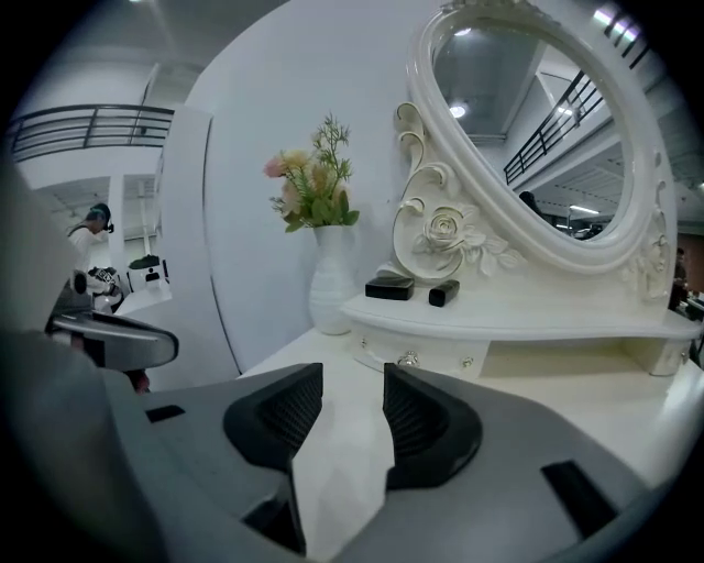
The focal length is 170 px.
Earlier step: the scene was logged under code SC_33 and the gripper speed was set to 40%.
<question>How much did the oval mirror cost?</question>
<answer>Can't tell from the photo.</answer>
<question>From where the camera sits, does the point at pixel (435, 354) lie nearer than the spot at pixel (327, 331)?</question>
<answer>Yes.</answer>
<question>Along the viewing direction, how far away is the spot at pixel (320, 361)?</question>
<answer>23.8 cm.</answer>
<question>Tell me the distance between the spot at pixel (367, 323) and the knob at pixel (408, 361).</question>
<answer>6.5 cm.</answer>
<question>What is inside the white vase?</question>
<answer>Flowers and green leaves.</answer>
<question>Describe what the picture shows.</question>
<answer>A gripper faces a white dressing table with an ornate oval mirror, two small black objects on its shelf and a white vase of flowers beside it, in a large indoor space with railings.</answer>
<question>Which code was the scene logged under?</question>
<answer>SC_33</answer>
